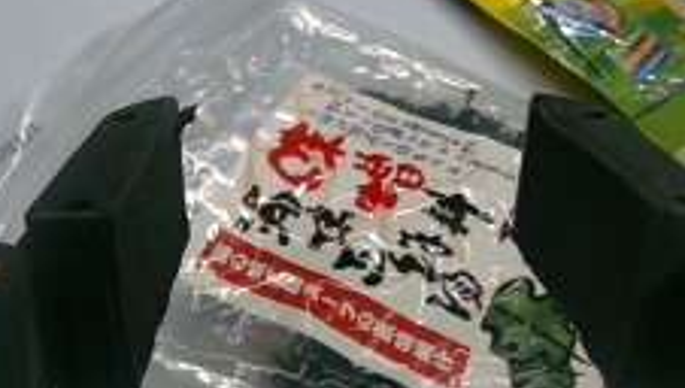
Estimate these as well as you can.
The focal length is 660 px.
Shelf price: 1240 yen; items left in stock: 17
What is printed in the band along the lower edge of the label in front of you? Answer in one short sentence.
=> The band has a line of white Japanese writing on it.
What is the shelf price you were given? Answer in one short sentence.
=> The shelf price is 1240 yen.
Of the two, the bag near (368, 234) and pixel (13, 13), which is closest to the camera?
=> The bag near (368, 234).
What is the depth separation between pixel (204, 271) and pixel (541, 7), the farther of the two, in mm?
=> 105 millimetres.
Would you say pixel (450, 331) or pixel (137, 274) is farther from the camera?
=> Pixel (450, 331).
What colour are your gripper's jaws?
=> Black
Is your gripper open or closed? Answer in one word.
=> Open
